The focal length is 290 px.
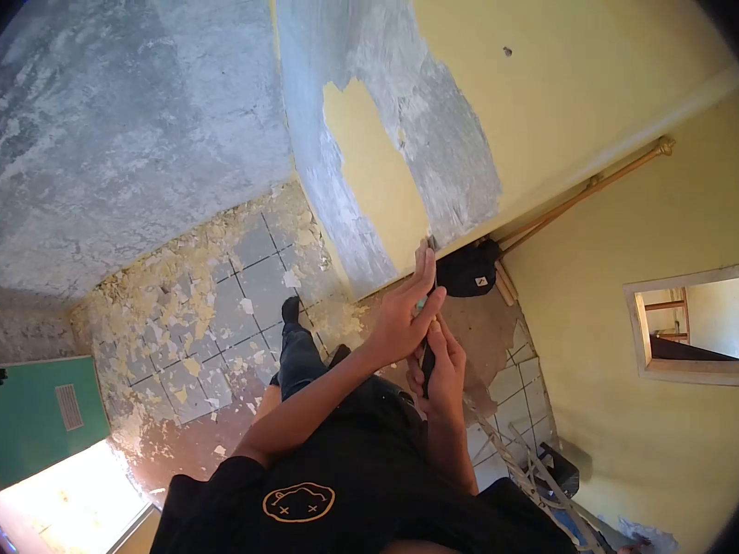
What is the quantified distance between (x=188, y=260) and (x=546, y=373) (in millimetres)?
4513

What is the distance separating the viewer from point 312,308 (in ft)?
4.98

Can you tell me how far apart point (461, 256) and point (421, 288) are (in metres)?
1.19

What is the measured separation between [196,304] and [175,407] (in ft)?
2.23

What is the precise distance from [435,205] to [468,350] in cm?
143.2

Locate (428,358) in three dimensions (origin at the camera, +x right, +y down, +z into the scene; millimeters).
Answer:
(75, 102, 342)

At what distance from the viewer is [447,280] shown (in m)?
1.47

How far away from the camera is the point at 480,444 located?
150.0 cm

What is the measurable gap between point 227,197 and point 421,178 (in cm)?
137.1

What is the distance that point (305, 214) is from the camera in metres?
1.57

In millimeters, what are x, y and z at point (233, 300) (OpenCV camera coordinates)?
(-747, 128, 1437)

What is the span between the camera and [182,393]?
4.367ft

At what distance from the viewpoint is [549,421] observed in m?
1.53

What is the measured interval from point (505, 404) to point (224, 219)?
2050 millimetres

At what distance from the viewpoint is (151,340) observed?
1339mm

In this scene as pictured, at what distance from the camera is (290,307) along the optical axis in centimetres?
147.6

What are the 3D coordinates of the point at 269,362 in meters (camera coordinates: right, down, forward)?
(-0.544, 0.463, 1.431)

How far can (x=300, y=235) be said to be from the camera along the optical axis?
1.56 meters
